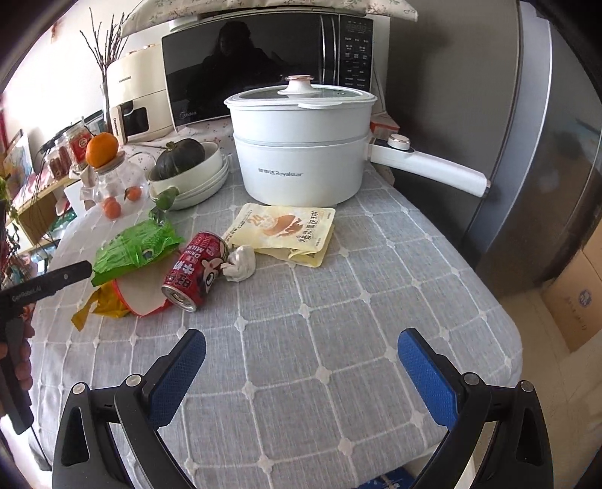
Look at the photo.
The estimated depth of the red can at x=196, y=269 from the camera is 9 inches.
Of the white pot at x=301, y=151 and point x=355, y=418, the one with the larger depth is the white pot at x=301, y=151.
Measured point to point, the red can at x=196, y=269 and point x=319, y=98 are 9 inches apart.
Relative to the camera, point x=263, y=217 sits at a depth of 13 inches.
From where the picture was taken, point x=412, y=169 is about 11 inches away.
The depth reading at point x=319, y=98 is 8 inches.
